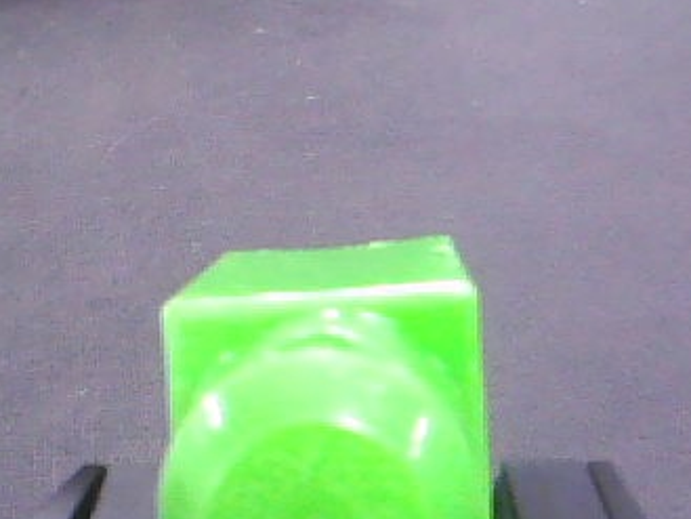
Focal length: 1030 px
**Question:** Measure how much further back the surface at (536, 198) is relative to the surface at (511, 354). In metres, please. Round it. Number only.
**Answer:** 0.10

**Question:** How far back from the lens is the surface at (148, 391) in metres? Round it. Number only.
**Answer:** 0.55

**Question:** Estimate the true distance between the surface at (349, 316) and the surface at (148, 391). In metres, please. Round it. Number only.
**Answer:** 0.47

**Question:** Report the point-to-point distance between the surface at (536, 198) and the surface at (511, 354). In metres, please. Round it. Number only.
**Answer:** 0.14

**Question:** If you measured from the camera, would the surface at (9, 282) or the surface at (192, 49) be closer?
**Answer:** surface at (9, 282)

**Question:** What is the distance between the camera and the surface at (425, 204) in metres? Round it. Number only.
**Answer:** 0.66

**Question:** What's the z-distance of the surface at (349, 316) from the camera in metres? Round it. Number only.
**Answer:** 0.10

**Question:** In three-dimensional space, how far apart are the surface at (425, 204) and the surface at (9, 282) in metres? Round it. Number only.
**Answer:** 0.26

